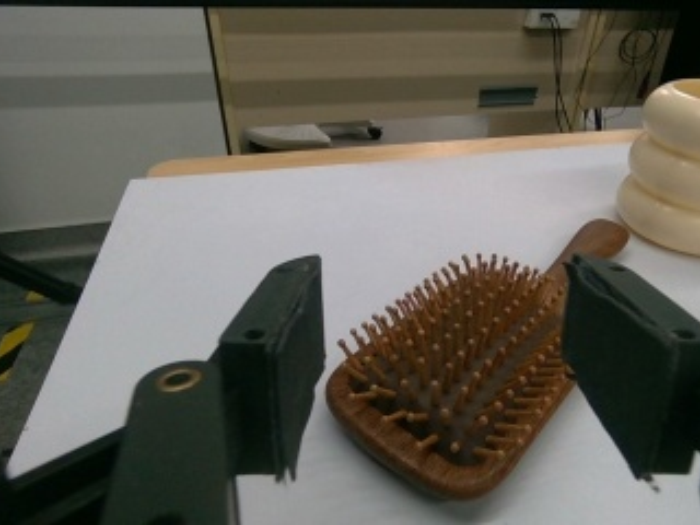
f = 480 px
pixel [423, 335] distance from viewpoint	197 millimeters
depth reading for pixel [442, 453]	172 millimeters
pixel [375, 62] camera range	1405 millimeters
pixel [333, 436] range from camera	198 millimeters
viewer distance to pixel [141, 154]	1395 millimeters
farther object (pixel [453, 143] | pixel [355, 388])	Pixel [453, 143]
